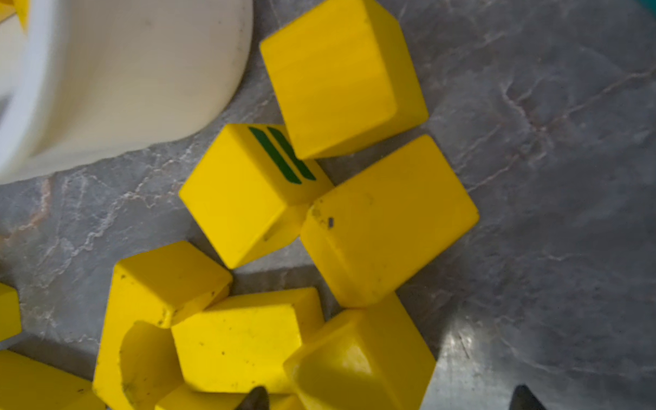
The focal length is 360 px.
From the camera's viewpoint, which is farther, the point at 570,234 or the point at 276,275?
the point at 276,275

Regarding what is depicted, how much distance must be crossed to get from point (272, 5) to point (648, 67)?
111 mm

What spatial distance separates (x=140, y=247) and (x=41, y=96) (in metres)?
0.113

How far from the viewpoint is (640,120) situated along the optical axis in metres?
0.079

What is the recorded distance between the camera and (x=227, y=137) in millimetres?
106

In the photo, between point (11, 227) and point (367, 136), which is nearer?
point (367, 136)

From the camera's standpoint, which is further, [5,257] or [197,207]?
[5,257]

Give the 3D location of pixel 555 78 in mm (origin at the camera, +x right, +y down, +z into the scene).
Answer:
(60, -31, 87)

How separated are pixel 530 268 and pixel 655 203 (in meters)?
0.034

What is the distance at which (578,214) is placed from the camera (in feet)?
0.292

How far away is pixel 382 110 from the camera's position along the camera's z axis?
8.2 cm

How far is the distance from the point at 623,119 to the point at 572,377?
6.8cm

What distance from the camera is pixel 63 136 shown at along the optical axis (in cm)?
9.2

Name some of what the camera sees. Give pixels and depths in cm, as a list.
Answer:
- green-striped cube [251,194]: 10.5 cm

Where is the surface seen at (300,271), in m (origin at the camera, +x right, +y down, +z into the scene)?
(-0.009, 0.023, 0.138)

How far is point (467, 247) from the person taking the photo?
0.346ft

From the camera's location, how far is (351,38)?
83mm

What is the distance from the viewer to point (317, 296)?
0.134 meters
